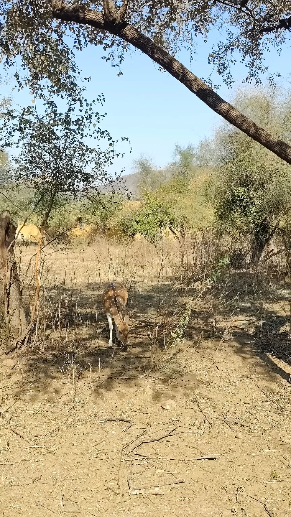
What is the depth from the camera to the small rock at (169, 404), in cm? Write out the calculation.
Opposite edges: (160, 404), (176, 404)
True size across the line of sight ≈ 16.4 cm
Size in pixels = 176 − 160 = 16 px
Focal length ≈ 380 px
Depth = focal length × true size ÷ size in pixels = 380 × 16.4 ÷ 16 = 389.5 cm
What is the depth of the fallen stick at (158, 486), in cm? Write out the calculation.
Opposite edges: (127, 481), (183, 482)
True size across the line of sight ≈ 41.5 cm
Size in pixels = √((183 − 127)² + (482 − 481)²) = 56 px
Depth = focal length × true size ÷ size in pixels = 380 × 41.5 ÷ 56 = 281.6 cm
